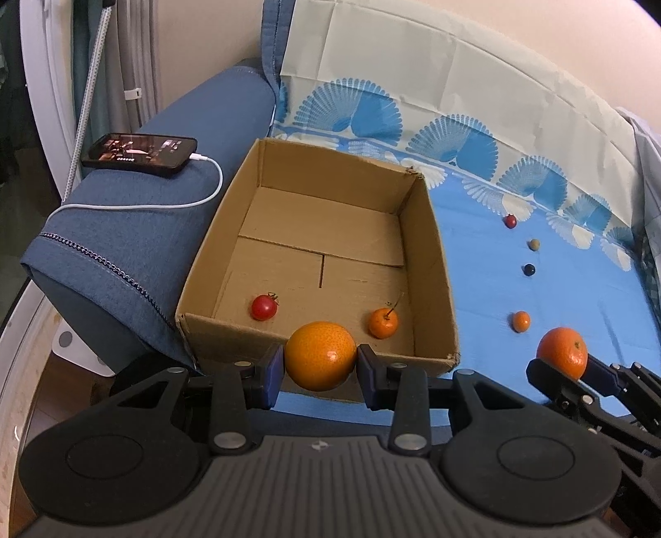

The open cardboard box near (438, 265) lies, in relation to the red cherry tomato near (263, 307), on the right side of it in the image.
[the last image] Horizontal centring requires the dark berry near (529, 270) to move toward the left.
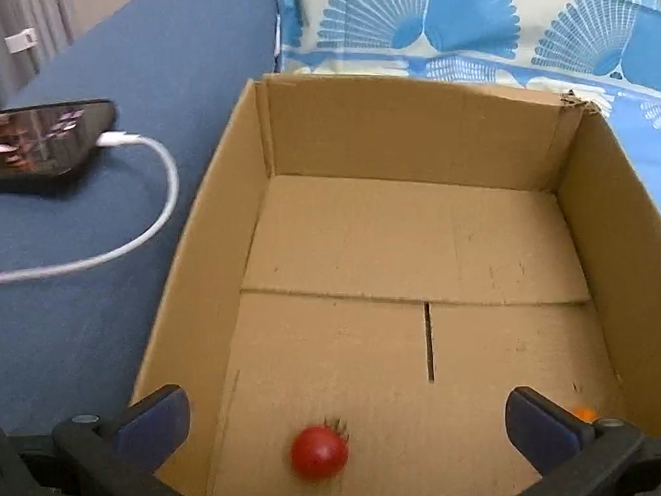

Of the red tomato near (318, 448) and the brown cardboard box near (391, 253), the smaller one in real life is the red tomato.
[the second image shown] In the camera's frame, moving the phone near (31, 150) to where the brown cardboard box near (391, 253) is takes 21.0 centimetres to the right, 5.4 centimetres down and 14.5 centimetres forward.
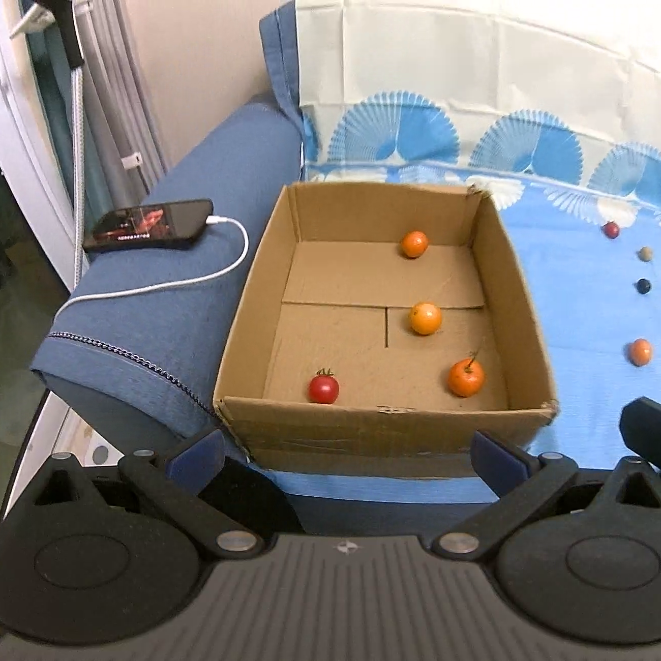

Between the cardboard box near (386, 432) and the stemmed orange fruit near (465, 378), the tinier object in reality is the stemmed orange fruit.
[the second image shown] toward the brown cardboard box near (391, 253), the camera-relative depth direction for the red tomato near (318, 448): farther
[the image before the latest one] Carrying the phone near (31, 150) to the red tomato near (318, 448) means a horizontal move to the right in the frame.
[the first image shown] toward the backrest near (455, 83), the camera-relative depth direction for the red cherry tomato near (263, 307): farther
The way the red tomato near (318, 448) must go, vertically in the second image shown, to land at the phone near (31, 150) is up.
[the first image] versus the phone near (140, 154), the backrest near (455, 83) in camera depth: farther
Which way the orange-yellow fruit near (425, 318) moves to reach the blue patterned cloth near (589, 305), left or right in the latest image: right.
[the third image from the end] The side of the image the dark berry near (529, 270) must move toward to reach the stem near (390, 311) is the left.
